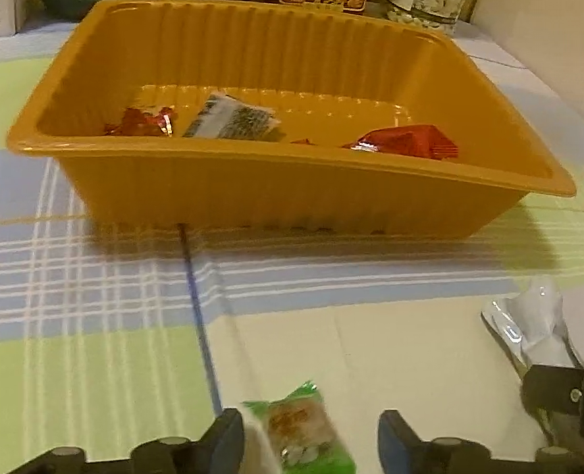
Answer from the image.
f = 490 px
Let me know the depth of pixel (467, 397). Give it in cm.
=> ~19.9 centimeters.
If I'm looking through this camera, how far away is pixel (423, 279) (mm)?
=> ~249 millimeters.
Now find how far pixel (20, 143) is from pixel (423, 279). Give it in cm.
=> ~20.1 centimeters.
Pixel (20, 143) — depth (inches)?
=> ~6.8 inches.
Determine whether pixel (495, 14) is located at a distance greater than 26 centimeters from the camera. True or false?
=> True.
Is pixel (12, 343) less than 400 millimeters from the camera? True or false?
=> True.
